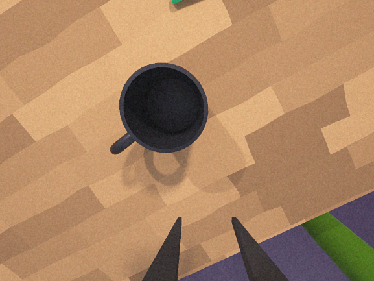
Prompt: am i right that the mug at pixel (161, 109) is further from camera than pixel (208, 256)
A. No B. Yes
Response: A.

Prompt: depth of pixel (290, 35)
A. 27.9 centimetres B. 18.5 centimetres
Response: B.

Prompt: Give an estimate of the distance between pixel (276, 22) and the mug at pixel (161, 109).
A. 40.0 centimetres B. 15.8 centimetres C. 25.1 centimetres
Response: B.

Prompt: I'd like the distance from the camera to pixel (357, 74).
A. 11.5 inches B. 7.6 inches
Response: B.

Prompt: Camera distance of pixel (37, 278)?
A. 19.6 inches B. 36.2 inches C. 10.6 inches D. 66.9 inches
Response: C.

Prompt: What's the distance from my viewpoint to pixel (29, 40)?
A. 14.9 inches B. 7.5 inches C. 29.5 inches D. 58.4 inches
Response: B.

